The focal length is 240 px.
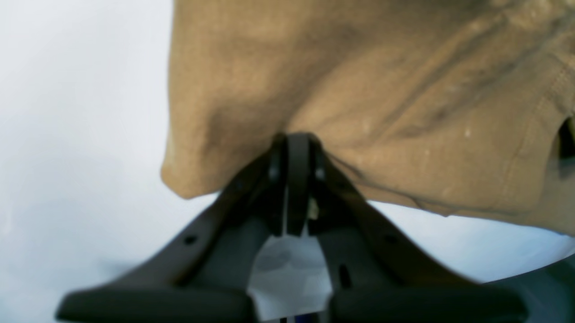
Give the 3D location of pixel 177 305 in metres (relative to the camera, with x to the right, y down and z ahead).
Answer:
(-0.019, 0.023, 0.040)

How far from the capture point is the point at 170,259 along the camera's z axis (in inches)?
2.25

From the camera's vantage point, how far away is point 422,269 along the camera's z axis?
5.6cm

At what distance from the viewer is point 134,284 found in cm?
5.0

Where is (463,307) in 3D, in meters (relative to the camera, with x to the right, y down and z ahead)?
(0.029, 0.024, 0.040)

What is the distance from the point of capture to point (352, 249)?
7.3 centimetres

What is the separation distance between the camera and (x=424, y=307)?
1.58 inches

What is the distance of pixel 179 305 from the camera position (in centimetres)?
4.0

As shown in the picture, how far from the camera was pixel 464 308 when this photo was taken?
1.58 inches

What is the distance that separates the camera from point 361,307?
0.133 ft

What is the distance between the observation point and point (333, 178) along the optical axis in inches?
3.55

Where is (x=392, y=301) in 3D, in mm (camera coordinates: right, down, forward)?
(17, 23, 41)
